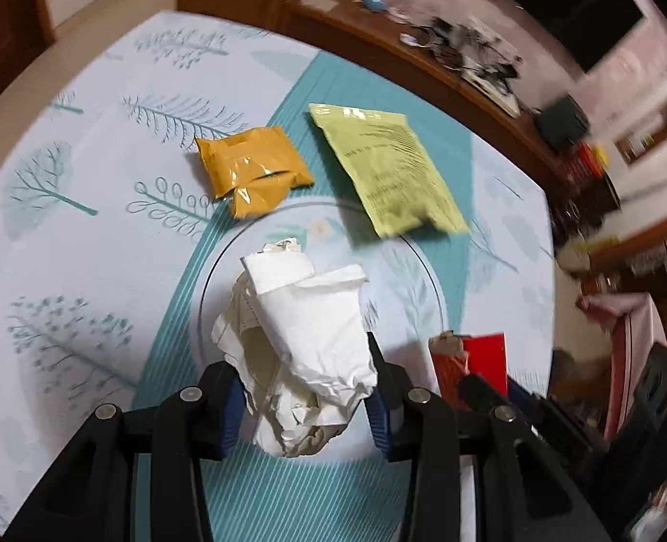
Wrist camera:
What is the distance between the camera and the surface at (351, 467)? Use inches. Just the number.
7.2
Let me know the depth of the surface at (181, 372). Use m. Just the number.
0.164
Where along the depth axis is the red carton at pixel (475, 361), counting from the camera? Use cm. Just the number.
15.7
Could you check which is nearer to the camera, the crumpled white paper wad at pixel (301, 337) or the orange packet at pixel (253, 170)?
crumpled white paper wad
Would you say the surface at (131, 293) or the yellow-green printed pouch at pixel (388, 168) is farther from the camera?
yellow-green printed pouch at pixel (388, 168)
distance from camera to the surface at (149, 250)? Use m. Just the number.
0.175
